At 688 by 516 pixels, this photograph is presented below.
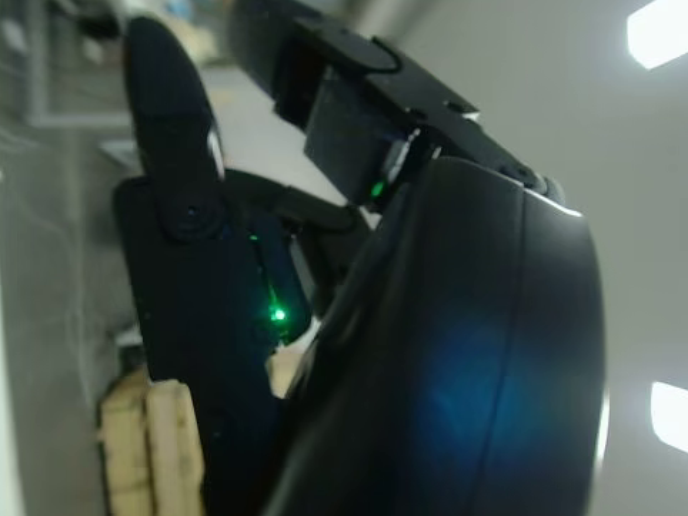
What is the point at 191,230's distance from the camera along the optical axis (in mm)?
75

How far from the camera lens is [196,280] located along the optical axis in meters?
0.074

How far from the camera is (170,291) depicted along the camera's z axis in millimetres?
74

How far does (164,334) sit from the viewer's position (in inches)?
2.84

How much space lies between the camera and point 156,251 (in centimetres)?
7.4

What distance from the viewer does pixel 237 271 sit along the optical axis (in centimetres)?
7.6

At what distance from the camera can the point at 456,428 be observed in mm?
56
